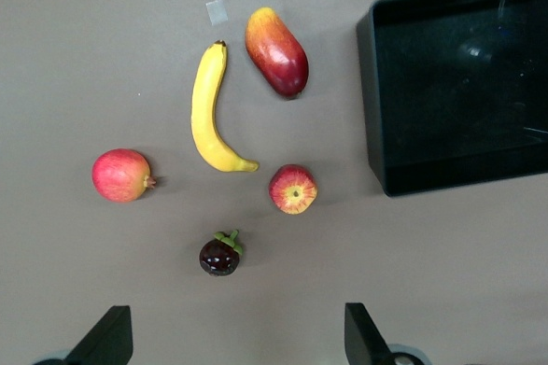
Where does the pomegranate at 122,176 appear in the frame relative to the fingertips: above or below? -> In the frame, the pomegranate at 122,176 is above the fingertips.
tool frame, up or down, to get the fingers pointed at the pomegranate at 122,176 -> Shift up.
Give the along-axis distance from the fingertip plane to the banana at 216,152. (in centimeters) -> Approx. 36.5 cm.
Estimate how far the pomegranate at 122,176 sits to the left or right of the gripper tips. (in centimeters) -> Estimate: 18.3 cm left.
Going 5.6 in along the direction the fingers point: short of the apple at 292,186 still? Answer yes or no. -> yes
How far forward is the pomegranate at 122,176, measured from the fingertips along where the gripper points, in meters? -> Close to 0.333 m.
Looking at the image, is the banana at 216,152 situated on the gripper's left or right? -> Hmm, left.
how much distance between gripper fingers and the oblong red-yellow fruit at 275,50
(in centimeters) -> Looks like 37.8 cm.
